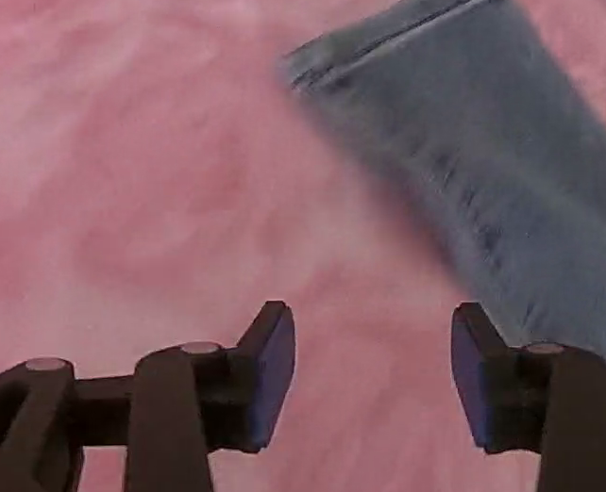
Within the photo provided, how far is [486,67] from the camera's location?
12.86 inches

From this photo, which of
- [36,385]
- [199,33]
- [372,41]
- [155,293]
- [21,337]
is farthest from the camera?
[372,41]

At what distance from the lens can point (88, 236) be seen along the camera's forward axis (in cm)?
20.8

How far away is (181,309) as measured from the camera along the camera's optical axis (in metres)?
0.21

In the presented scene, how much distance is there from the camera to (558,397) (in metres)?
0.09

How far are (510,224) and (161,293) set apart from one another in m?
0.15

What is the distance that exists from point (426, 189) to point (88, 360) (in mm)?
148

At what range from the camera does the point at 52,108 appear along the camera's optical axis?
0.22m

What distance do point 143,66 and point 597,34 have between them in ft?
1.00

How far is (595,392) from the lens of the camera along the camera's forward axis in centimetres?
9.0

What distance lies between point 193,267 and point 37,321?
0.05 meters

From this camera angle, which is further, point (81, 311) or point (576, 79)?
point (576, 79)

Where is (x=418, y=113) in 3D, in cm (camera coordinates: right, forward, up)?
(4.9, 29.1, 5.6)

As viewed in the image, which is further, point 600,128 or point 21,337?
point 600,128

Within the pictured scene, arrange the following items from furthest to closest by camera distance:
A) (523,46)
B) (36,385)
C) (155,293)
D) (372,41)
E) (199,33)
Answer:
(523,46) → (372,41) → (199,33) → (155,293) → (36,385)

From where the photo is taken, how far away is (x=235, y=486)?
19.7cm

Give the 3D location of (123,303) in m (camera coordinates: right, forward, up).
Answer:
(-0.054, 0.205, -0.018)

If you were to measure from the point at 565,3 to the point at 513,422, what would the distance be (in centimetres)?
37.4

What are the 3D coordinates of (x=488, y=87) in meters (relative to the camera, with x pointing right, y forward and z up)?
(0.088, 0.321, 0.075)

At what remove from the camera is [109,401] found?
0.10 meters

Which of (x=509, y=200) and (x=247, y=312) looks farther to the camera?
(x=509, y=200)

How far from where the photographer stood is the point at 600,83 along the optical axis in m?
0.39

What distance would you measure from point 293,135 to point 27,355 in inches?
5.10
